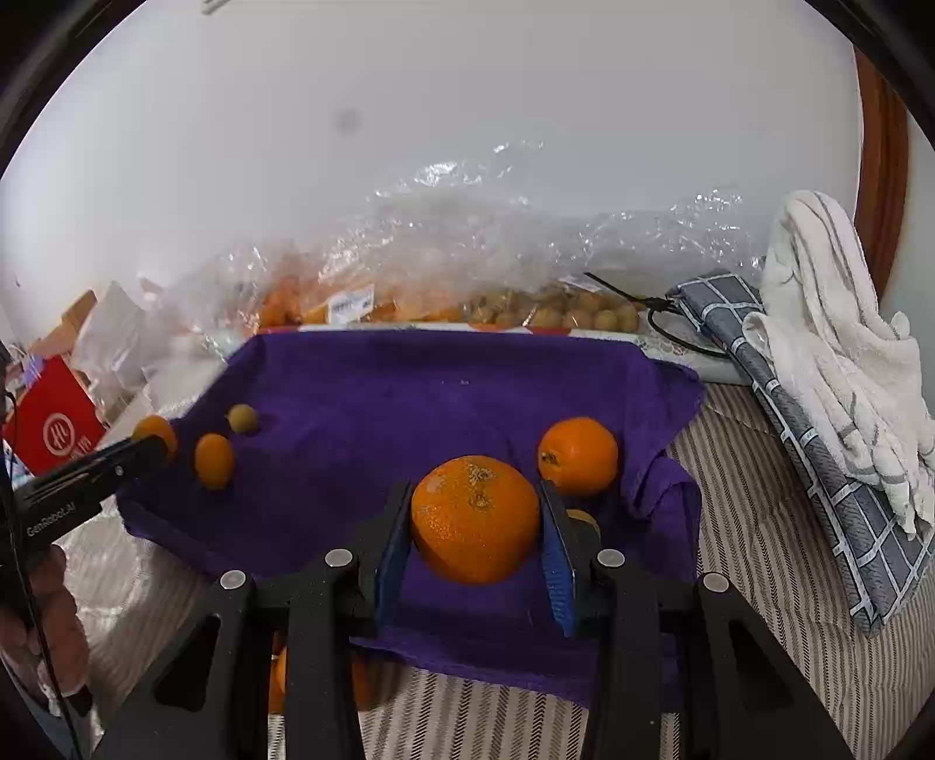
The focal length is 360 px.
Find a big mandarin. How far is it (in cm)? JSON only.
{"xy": [475, 510], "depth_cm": 9.4}
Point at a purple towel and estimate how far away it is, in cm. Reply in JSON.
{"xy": [358, 410], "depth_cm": 25.2}
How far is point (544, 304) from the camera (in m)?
0.306
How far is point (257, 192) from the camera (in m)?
0.351
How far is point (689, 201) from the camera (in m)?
0.246
